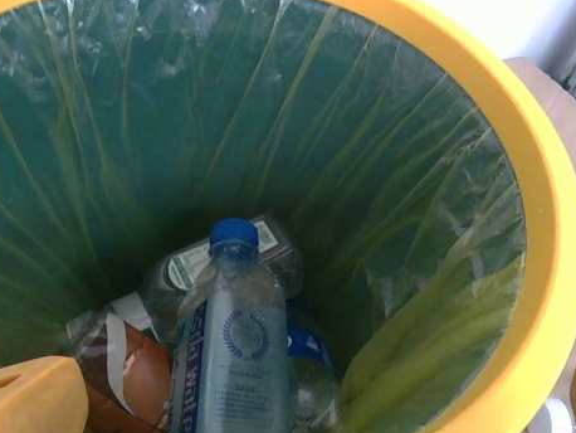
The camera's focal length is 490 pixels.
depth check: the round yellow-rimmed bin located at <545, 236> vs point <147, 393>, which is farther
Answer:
point <147, 393>
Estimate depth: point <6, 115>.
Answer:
9.3in
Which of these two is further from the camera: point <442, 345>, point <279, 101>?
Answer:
point <279, 101>
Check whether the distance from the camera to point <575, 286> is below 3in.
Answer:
no
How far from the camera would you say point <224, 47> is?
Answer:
11.3in
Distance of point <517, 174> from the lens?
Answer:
7.9in
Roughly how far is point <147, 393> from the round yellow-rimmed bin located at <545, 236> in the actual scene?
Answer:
8.6in
